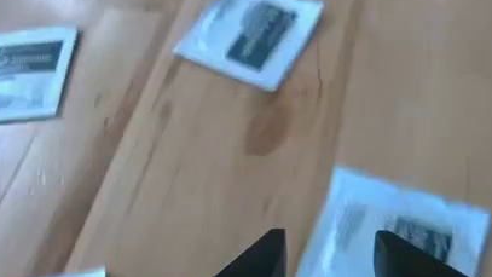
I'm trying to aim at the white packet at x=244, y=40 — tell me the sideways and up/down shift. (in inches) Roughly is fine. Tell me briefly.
Shift it 1 inch left and 2 inches up.

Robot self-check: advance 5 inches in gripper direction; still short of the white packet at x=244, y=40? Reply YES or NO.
NO

